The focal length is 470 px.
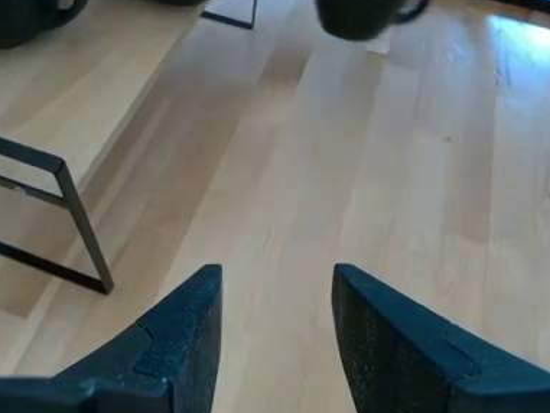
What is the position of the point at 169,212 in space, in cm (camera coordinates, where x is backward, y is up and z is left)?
(-45.2, -0.6, 10.4)

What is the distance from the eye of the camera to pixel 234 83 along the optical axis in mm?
560

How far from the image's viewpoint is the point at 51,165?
0.828ft

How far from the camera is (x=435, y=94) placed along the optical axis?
1.940 feet

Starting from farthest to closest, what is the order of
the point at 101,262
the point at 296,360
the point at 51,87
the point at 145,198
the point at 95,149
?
the point at 145,198
the point at 296,360
the point at 101,262
the point at 51,87
the point at 95,149

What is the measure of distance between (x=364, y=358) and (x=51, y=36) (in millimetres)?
370

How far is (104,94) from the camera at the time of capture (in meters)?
0.329

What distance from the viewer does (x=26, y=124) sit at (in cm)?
30.5

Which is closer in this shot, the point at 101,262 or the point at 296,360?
the point at 101,262

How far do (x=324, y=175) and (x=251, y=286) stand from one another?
15.0 centimetres

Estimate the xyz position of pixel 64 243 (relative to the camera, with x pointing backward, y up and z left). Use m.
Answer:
(-0.419, -0.034, 0.197)

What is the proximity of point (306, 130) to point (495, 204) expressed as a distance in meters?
0.213

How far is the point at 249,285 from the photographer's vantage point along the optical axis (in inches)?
16.64

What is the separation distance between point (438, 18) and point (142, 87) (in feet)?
1.662

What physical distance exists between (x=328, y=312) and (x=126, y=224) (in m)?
0.205

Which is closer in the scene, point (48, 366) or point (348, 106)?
point (48, 366)

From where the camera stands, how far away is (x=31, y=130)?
0.303 metres

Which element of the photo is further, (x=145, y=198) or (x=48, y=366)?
(x=145, y=198)

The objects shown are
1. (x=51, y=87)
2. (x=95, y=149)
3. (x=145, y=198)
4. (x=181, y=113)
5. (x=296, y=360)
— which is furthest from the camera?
(x=181, y=113)

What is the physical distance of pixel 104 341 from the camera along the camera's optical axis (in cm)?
37.8

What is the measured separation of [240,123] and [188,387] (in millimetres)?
477

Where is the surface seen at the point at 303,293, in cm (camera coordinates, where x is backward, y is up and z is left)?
(-42.6, -7.8, -2.5)

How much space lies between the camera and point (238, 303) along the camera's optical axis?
412mm
